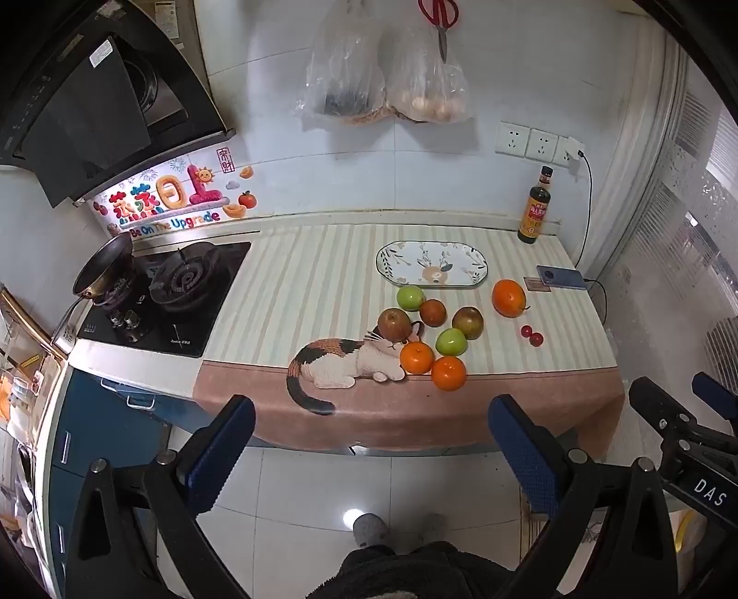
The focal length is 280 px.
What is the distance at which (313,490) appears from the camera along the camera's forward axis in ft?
3.37

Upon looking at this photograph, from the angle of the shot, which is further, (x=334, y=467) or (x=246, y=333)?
(x=334, y=467)

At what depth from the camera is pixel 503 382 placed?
1.655 feet

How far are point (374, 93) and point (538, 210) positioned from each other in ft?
1.74

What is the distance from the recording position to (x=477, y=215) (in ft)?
2.52

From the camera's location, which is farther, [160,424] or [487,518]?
[160,424]

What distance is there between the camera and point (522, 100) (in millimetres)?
469

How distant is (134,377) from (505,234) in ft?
3.71

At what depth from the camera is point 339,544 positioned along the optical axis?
0.88m

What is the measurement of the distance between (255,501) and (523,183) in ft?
5.16

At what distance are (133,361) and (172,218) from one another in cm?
53.1

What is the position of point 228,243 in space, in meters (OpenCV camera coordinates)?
(-0.464, -0.227, 0.815)

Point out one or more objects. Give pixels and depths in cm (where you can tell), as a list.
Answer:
- phone (560, 277): 65.7 cm
- gas stove (180, 295): 64.9 cm
- oval plate (431, 265): 69.4 cm
- desk (300, 295): 66.4 cm
- dark sauce bottle (535, 207): 65.8 cm
- small pan (99, 267)

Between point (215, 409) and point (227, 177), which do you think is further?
point (227, 177)

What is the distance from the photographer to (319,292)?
2.185 feet

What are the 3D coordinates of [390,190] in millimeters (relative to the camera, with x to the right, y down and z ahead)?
(54, -341, 739)

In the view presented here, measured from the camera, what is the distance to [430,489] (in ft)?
3.33

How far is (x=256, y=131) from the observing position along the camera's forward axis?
581mm
